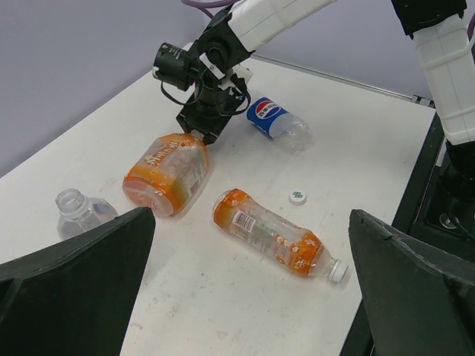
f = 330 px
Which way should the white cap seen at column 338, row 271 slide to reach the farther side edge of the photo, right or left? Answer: left
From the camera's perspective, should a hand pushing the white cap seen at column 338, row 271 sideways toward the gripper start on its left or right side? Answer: right
